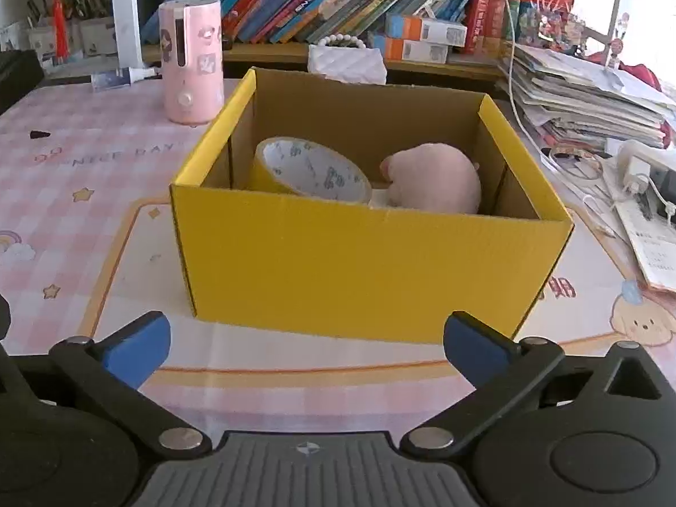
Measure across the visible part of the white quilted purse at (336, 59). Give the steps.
Physical size ~ 12.4 cm
Edge pixels: (308, 55), (385, 67)
Apparent size = sqrt((385 - 308)**2 + (67 - 55)**2) = 78 px
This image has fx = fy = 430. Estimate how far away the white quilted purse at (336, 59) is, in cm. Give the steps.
Distance = focal length * physical size / apparent size = 430 * 12.4 / 78 = 68.4 cm
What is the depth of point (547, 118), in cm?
56.2
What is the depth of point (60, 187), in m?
0.423
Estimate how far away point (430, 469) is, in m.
0.049
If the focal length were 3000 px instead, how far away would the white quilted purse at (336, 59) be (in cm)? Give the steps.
Distance = focal length * physical size / apparent size = 3000 * 12.4 / 78 = 476.9 cm
